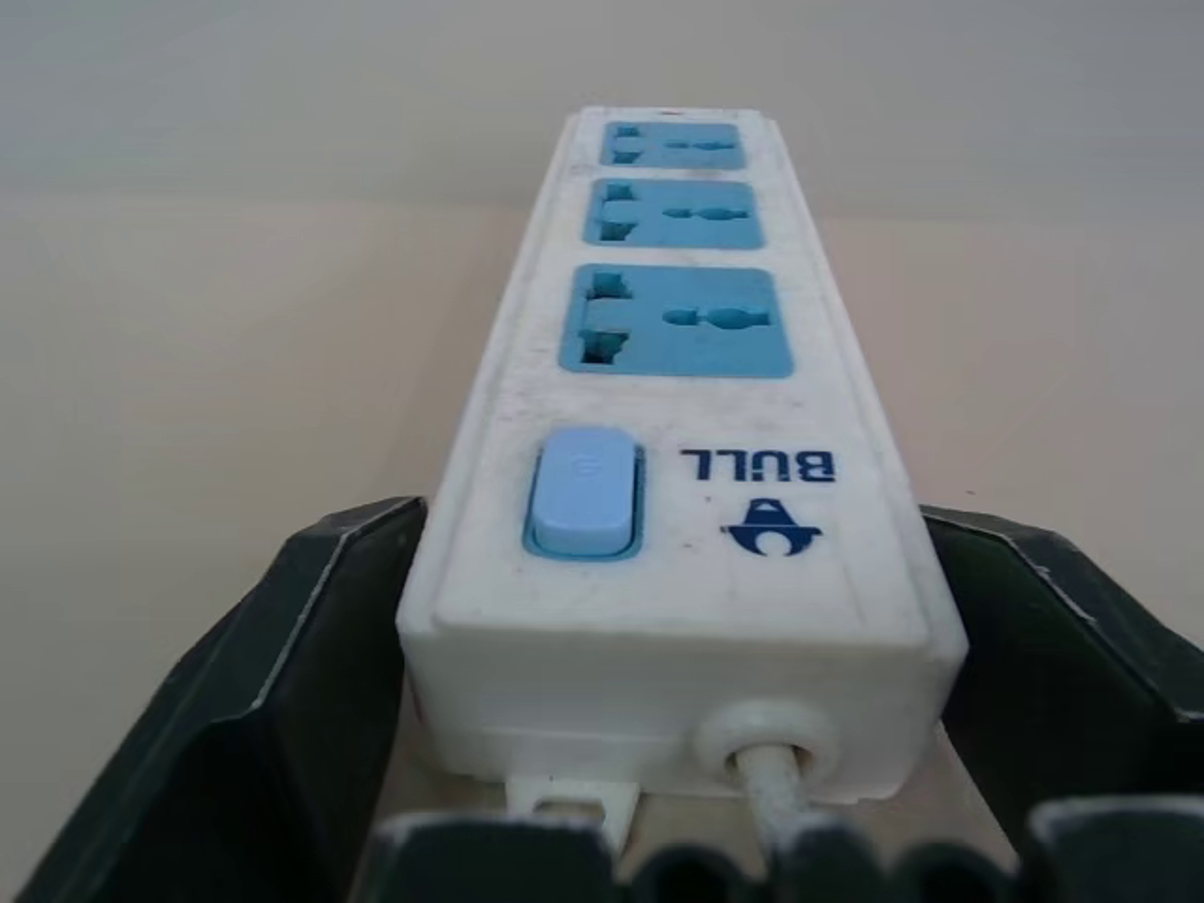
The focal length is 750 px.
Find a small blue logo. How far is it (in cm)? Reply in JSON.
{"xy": [766, 516], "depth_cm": 7.9}
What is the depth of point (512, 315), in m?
0.112
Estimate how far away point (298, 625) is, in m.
0.064
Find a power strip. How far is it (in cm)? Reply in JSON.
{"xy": [674, 572], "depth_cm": 7.4}
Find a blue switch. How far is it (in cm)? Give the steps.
Pixel: (584, 516)
Opposite edges: (533, 492), (638, 492)
Size in the image = 638 - 533 = 105 px
True size ≈ 1.1 cm
Distance from the camera = focal length · true size / size in the image = 750 · 1.1 / 105 = 7.9 cm
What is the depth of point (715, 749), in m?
0.076
